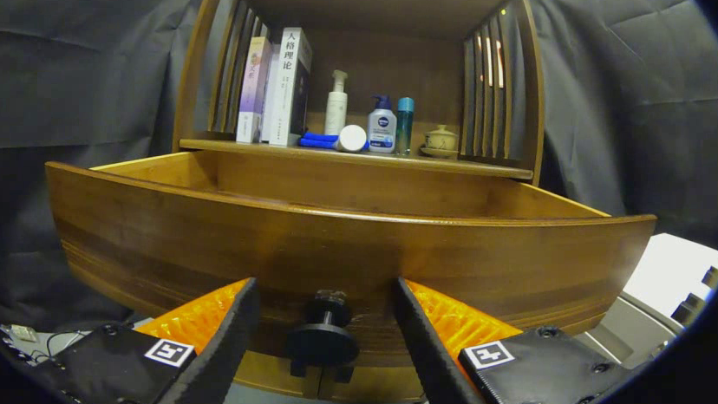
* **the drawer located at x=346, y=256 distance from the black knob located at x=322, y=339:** 0.052 meters.
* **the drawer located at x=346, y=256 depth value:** 0.148 meters.
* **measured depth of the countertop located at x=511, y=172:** 0.364 meters.
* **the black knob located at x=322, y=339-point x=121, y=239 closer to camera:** The black knob located at x=322, y=339.
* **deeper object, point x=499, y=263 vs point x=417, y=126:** Point x=417, y=126.
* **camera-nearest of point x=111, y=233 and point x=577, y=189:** Point x=111, y=233.
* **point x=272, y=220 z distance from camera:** 0.141 meters.
